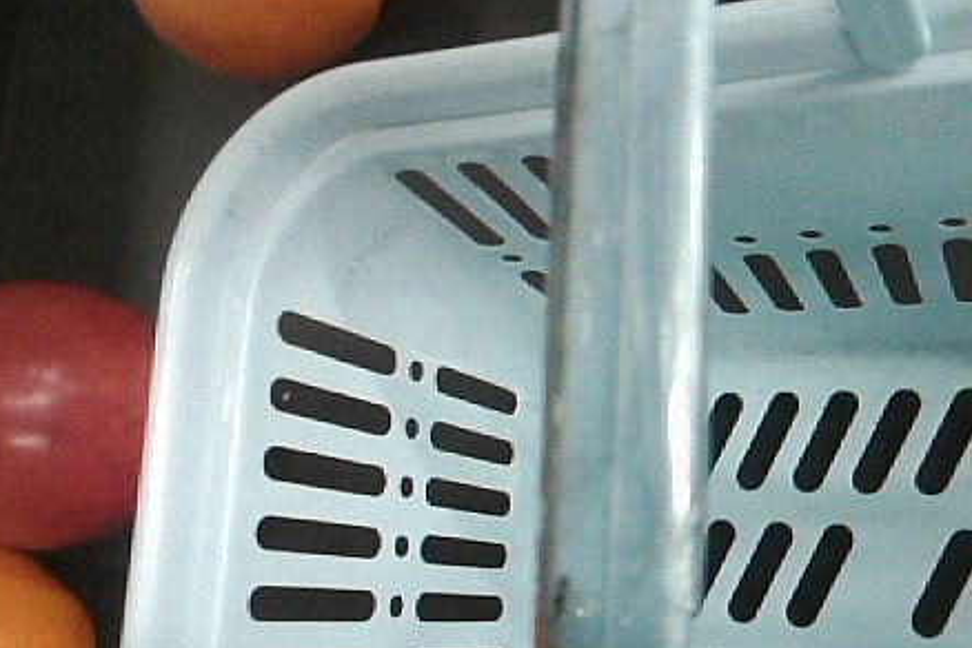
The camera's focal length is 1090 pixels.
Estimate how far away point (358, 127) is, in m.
0.24
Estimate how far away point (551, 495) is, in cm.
8.6
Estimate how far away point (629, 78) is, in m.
0.09
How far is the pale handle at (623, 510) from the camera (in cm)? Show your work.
Actual size ≈ 1.2 cm
Opposite edges: (544, 507), (699, 513)
Apparent size = √((699 − 544)² + (513 − 507)²) = 155 px
Distance = focal length × actual size / apparent size = 1090 × 1.2 / 155 = 8.4 cm
